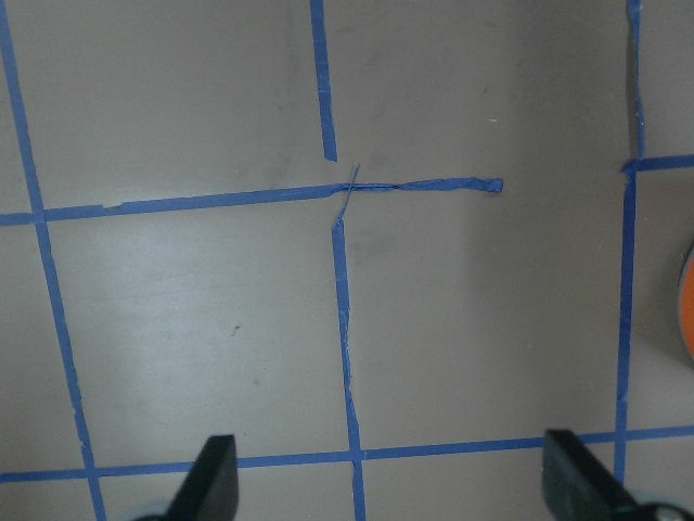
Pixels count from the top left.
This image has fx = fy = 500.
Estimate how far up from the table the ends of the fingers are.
Roughly 26.7 centimetres
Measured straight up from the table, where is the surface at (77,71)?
Roughly 0.0 centimetres
